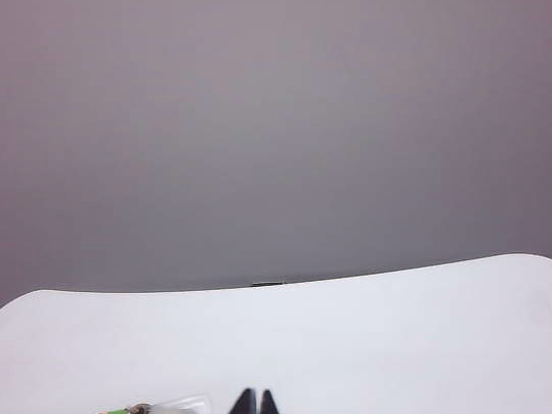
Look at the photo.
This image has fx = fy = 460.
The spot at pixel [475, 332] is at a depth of 0.397 m.
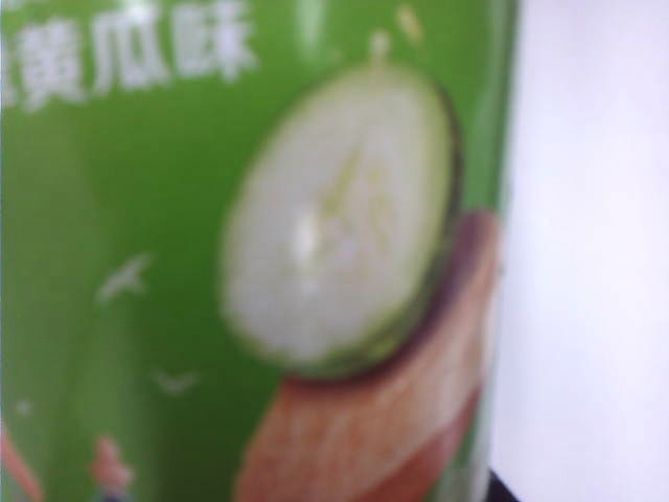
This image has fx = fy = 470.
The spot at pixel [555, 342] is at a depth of 0.298 m.
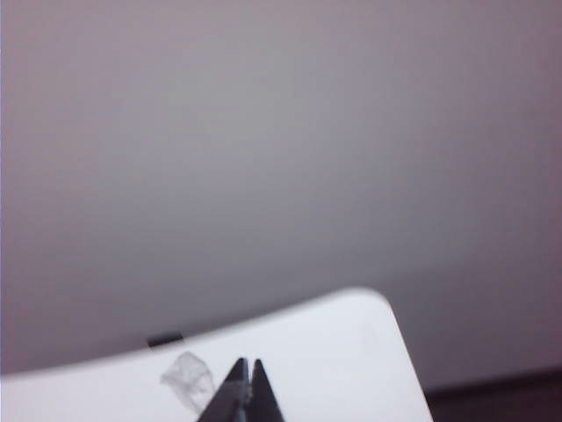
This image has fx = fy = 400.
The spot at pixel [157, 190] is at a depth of 0.802 m.
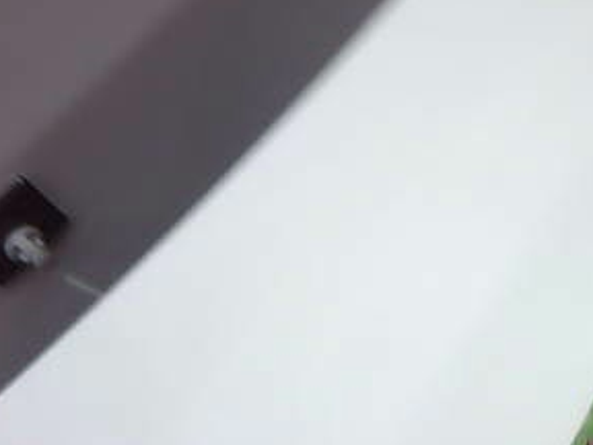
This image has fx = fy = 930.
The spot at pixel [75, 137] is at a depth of 0.906 m.
